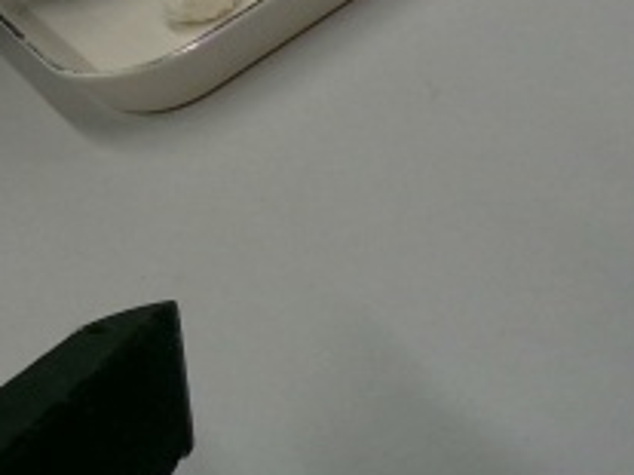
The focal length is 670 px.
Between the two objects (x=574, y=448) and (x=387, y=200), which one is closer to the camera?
(x=574, y=448)

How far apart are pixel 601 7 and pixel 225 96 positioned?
0.108m

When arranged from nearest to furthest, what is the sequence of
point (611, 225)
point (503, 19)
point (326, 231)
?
point (611, 225)
point (326, 231)
point (503, 19)

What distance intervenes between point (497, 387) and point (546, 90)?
8.3 cm

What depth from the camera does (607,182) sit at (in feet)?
0.451

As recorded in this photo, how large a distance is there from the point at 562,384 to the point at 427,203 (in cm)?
5.3

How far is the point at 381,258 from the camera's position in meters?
0.142

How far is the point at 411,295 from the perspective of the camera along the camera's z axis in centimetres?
13.4

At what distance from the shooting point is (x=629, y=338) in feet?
0.371

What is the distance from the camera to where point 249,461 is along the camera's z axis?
0.398ft

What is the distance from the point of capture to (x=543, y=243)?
13.2 cm

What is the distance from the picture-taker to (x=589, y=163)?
0.142m

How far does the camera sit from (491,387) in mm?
116

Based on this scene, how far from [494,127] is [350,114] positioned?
38 mm

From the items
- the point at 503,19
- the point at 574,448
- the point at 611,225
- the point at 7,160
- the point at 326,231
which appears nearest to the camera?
the point at 574,448

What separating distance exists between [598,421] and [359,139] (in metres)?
0.092

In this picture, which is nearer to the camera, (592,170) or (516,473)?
(516,473)

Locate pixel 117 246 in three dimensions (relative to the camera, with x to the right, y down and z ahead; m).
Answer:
(-0.046, 0.002, 0.168)

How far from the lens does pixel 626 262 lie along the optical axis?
0.123m

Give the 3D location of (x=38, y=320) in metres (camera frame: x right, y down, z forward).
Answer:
(-0.060, 0.019, 0.160)

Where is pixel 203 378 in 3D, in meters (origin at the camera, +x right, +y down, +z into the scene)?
(-0.022, 0.028, 0.136)

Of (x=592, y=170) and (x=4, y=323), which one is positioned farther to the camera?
(x=4, y=323)

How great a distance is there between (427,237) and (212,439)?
0.194ft
